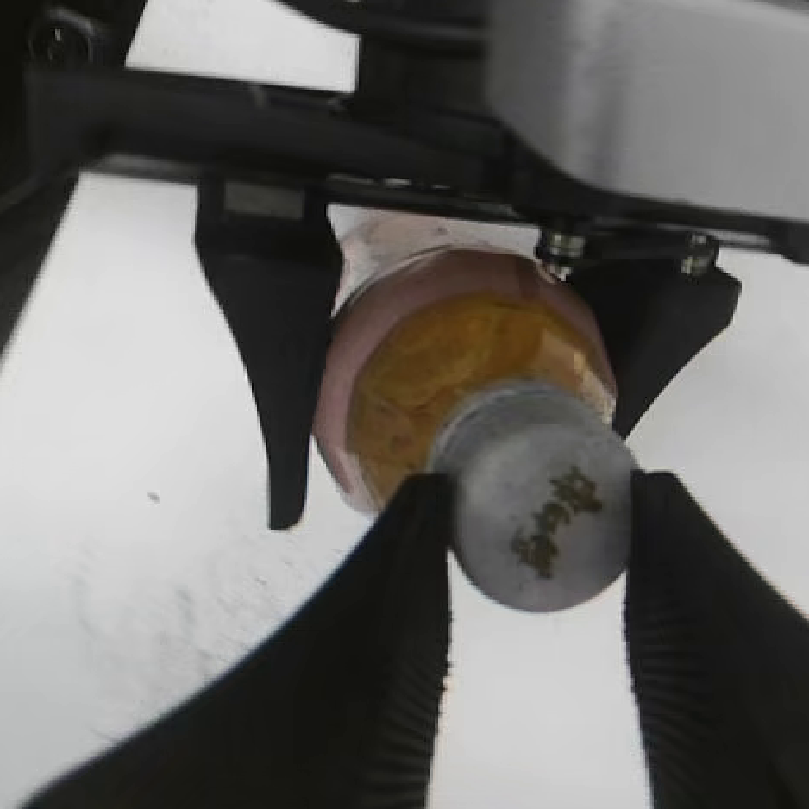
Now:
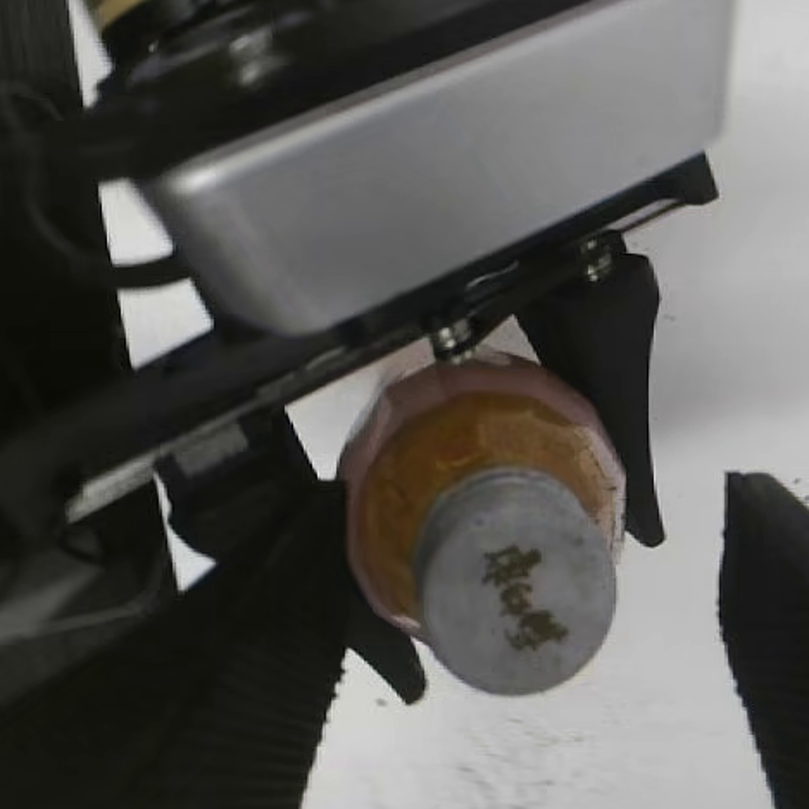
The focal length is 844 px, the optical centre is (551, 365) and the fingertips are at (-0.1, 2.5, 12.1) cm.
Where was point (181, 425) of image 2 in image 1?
[245, 159]
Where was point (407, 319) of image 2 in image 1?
[528, 203]
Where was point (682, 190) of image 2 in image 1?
[783, 240]
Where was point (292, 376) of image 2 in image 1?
[369, 183]
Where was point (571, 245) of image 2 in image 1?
[685, 231]
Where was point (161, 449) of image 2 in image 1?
[210, 167]
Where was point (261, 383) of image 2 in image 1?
[340, 171]
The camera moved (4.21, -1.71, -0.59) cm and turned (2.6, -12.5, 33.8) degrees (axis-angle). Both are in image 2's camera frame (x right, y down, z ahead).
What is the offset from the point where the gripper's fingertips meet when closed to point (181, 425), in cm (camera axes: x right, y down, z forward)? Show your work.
Same point in image 1: (245, 159)
Lens distortion: small
With the camera's turn undone = (245, 159) rotated by (-2.6, 12.5, -33.8) degrees = (386, 349)
Parallax in x = 386 - 181 = 205 px
Pixels from centre = 386 - 551 = -165 px
Depth = (focal length * move right - pixels from centre * move ahead) / parallax = (844 * 4.21 - (-165) * (-0.59)) / 205 = (3553.24 - 97.35) / 205 = 3455.89 / 205 = 16.9 cm
Right of the camera = (x - centre x) * depth / focal length = (181 - 551) * 16.9 / 844 = -7.4 cm
Down from the camera = (y - centre y) * depth / focal length = (425 - 365) * 16.9 / 844 = 1.2 cm
From the fingertips = (right, down, depth) - fingertips = (-7.4, 1.2, 16.9) - (-0.1, 2.5, 12.1) = (-7.3, -1.3, 4.8) cm
Between the fingers? no
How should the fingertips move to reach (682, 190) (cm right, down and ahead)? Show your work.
Same point in image 1: (783, 240)
Lens distortion: small
With the camera's turn undone = (783, 240) rotated by (-2.6, 12.5, -33.8) degrees = (873, 99)
Parallax in x = 873 - 682 = 191 px
Pixels from centre = 873 - 551 = 322 px
Depth = (focal length * move right - pixels from centre * move ahead) / parallax = (844 * 4.21 - 322 * (-0.59)) / 191 = (3553.24 - (-189.98)) / 191 = 3743.22 / 191 = 19.6 cm
Right of the camera = (x - centre x) * depth / focal length = (682 - 551) * 19.6 / 844 = 3.0 cm
Down from the camera = (y - centre y) * depth / focal length = (190 - 365) * 19.6 / 844 = -4.1 cm
From the fingertips = (right, down, depth) - fingertips = (3.0, -4.1, 19.6) - (-0.1, 2.5, 12.1) = (3.1, -6.6, 7.5) cm
Between the fingers? no
